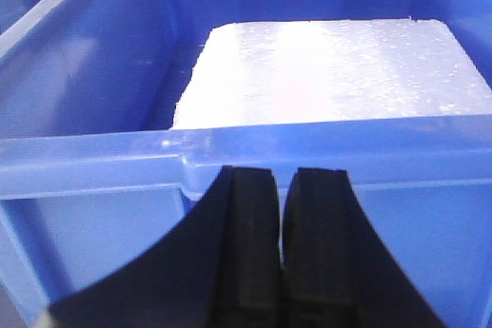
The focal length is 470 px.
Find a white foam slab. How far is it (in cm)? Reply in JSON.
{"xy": [337, 69], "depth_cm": 40.0}
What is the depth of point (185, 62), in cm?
57.2
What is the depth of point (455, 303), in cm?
22.0
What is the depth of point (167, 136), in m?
0.163
